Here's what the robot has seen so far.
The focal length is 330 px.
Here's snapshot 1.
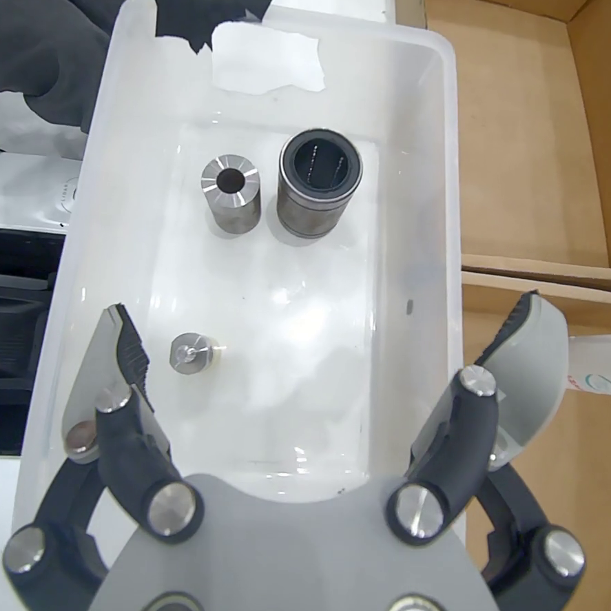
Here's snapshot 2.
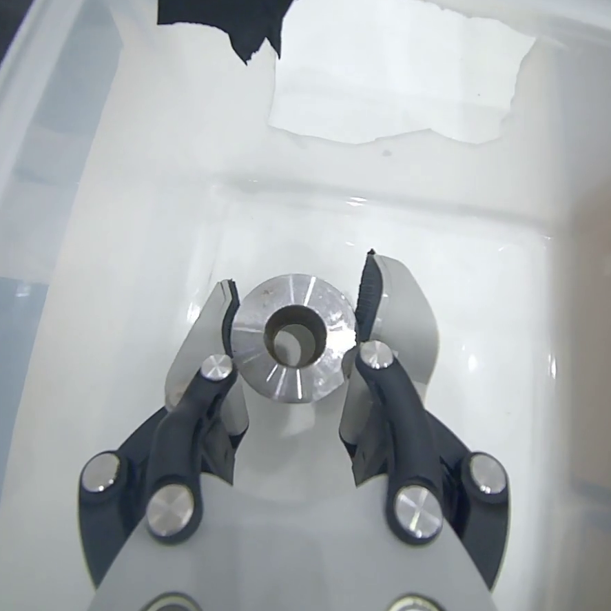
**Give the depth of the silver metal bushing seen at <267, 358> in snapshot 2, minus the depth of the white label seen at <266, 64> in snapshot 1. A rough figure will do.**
-5in

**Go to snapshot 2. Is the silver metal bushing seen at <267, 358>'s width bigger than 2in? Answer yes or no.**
no

